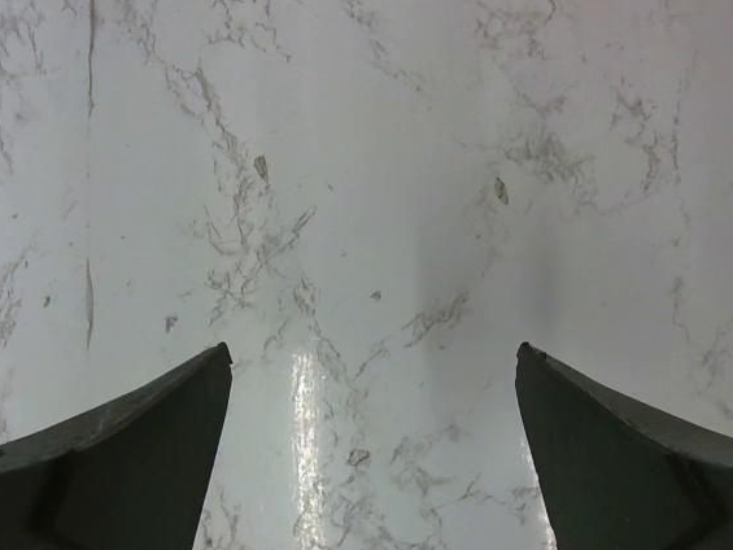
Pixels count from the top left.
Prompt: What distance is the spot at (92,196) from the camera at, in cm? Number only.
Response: 30.4

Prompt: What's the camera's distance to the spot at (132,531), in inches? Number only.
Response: 3.6

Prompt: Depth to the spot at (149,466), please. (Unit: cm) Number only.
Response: 9.8

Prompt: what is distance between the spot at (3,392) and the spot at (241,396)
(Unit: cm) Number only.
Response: 15.7

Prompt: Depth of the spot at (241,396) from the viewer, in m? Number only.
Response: 0.271

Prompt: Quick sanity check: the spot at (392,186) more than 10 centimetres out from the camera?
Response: Yes

